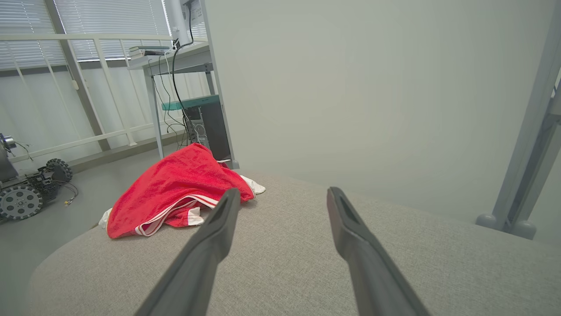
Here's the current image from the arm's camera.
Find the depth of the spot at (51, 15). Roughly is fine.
around 1856 millimeters
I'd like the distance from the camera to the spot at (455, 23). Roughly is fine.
around 426 millimeters
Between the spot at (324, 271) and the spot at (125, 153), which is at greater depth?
the spot at (125, 153)
